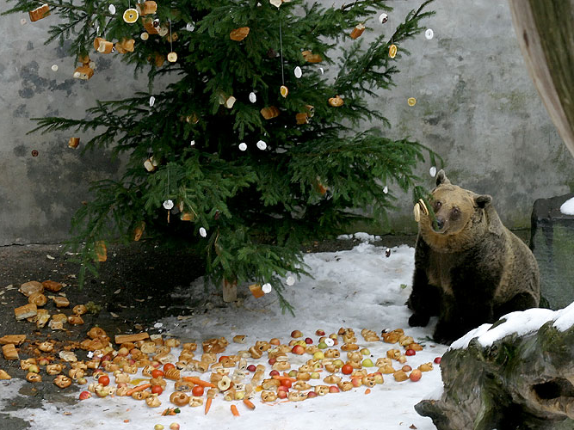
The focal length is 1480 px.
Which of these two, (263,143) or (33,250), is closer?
(263,143)

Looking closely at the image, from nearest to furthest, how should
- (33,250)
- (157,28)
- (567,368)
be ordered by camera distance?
(567,368)
(157,28)
(33,250)

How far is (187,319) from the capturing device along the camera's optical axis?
10.0 metres

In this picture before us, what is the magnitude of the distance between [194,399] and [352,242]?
5.54 meters

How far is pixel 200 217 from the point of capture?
8.37 metres

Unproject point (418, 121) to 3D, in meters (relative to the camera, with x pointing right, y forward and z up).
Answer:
(1.14, 12.78, 0.81)

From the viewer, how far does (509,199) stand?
43.5 feet

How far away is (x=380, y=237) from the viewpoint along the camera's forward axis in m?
13.2

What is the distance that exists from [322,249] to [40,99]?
279cm

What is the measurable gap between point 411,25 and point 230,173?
1.41 metres

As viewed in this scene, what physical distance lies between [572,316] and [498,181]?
8.26m

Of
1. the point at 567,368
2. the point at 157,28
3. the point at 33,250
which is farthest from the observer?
the point at 33,250

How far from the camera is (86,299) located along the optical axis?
10.3 meters

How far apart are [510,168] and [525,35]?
11.0m

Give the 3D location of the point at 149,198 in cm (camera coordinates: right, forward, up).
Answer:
(-78, 835, 9)

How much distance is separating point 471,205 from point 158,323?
7.73 ft

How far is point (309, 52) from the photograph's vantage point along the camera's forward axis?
31.0 feet

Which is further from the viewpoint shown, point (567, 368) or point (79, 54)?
point (79, 54)

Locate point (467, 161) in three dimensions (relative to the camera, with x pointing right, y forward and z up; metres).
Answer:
(1.59, 13.02, 0.47)

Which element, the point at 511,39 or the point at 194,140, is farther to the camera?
the point at 511,39

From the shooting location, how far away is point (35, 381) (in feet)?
26.5

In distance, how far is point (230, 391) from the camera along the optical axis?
790cm

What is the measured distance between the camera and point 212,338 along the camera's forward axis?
945 cm
